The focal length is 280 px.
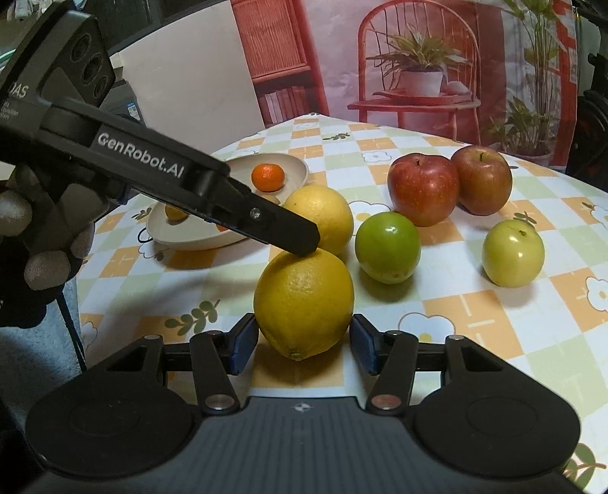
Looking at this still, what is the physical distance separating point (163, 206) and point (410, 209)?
0.947 feet

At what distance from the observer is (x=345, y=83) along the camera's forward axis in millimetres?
743

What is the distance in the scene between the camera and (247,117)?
110.2 cm

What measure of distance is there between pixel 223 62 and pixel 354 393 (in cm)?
123.4

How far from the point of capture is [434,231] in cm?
22.3

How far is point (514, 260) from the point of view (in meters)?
0.14

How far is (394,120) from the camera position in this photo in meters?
0.81

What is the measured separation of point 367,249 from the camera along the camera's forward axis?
17.9 cm

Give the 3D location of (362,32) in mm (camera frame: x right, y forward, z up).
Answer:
(176, 631, 634)

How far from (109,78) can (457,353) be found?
0.22m

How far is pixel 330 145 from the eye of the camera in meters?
0.42

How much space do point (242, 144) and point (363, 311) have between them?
0.46 metres

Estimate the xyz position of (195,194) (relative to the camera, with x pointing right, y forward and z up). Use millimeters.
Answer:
(-36, 90, 19)

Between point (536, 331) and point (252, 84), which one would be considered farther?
point (252, 84)

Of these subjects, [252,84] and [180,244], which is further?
[252,84]

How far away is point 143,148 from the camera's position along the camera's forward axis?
0.08 metres

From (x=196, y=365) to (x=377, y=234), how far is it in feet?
0.45

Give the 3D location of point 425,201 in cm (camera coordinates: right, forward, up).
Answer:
(9.3, 19.9, 3.7)

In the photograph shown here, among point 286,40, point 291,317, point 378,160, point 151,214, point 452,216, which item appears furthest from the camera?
point 286,40

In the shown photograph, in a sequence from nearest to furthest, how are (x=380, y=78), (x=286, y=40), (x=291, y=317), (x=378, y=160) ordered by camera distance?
(x=291, y=317) → (x=378, y=160) → (x=286, y=40) → (x=380, y=78)

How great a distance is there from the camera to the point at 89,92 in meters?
0.11

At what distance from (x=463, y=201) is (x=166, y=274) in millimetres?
285
